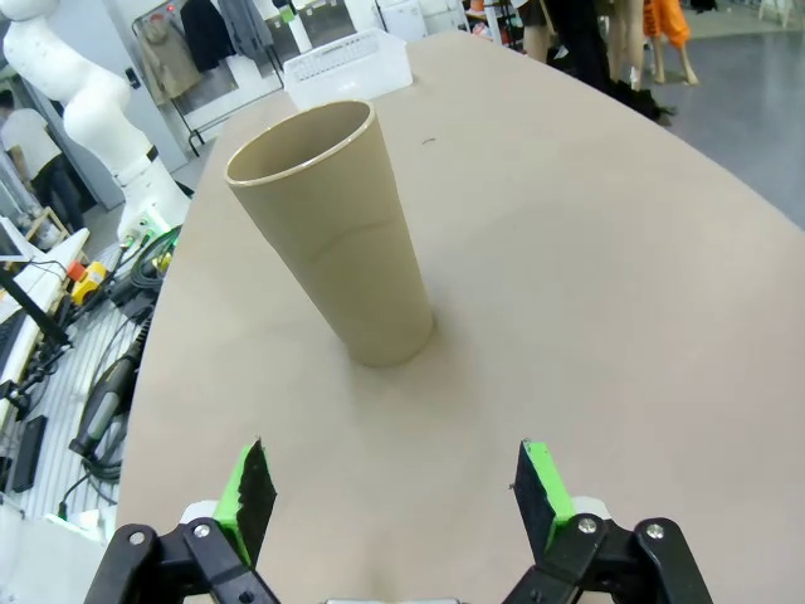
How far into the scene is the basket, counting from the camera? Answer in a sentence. The camera is separated from the basket by 64.0 cm.
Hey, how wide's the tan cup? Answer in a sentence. The true width of the tan cup is 7.1 cm.
